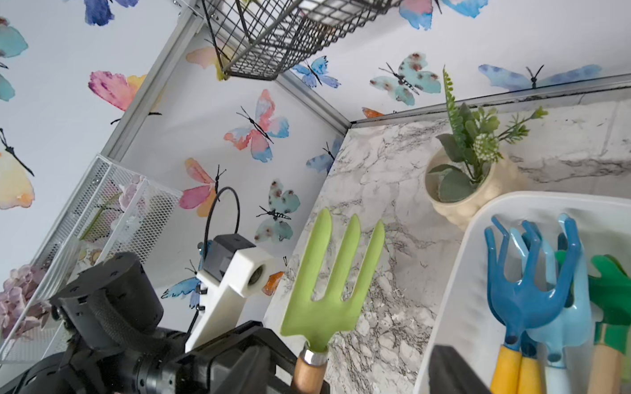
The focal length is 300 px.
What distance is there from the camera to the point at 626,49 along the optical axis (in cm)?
29.0

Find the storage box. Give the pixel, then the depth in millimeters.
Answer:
[453, 300], 291 millimeters

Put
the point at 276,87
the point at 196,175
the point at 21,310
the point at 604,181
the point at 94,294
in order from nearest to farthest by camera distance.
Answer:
the point at 94,294 → the point at 604,181 → the point at 21,310 → the point at 196,175 → the point at 276,87

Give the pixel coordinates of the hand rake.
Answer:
(327, 297)

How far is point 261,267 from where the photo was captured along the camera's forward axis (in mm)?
231

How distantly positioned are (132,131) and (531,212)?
0.602 m

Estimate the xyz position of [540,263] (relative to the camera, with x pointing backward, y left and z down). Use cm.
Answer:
(-26.9, -21.7, 5.9)

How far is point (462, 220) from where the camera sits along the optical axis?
32.9cm

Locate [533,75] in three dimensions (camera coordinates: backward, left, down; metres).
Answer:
(-0.384, -0.299, -0.155)

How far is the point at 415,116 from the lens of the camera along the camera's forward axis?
583 millimetres

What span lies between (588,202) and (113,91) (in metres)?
0.692

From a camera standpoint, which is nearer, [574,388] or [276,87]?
[574,388]

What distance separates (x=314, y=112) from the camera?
74.9cm

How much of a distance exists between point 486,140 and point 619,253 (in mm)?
142

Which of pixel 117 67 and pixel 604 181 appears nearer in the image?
pixel 604 181

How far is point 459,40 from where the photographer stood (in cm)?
39.7

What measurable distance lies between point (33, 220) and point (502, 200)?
69.4 centimetres

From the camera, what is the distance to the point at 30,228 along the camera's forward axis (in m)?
0.532

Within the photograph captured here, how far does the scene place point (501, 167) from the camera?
0.293 metres
